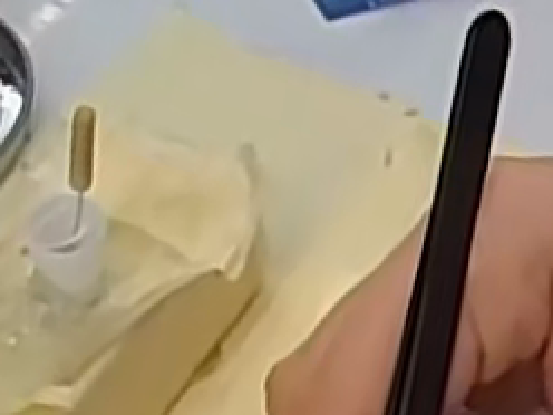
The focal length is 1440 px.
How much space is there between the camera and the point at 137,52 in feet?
1.162

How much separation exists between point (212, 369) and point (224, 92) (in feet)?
0.262

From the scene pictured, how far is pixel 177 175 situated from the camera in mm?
283

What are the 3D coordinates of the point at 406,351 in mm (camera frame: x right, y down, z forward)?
(19, 21, 211)

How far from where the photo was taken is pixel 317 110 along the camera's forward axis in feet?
1.110

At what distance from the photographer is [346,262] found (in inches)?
12.07

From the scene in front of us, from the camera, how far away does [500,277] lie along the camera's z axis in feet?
0.704

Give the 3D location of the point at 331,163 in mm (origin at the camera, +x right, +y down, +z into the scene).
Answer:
(12, -10, 326)

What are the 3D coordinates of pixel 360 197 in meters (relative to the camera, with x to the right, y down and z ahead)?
(0.018, -0.002, 0.319)

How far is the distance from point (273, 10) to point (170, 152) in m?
0.088

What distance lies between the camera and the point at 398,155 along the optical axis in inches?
12.81

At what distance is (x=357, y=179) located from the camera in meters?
0.322

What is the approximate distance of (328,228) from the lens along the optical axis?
0.314 meters

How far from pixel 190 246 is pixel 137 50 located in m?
0.101

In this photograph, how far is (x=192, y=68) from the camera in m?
0.349
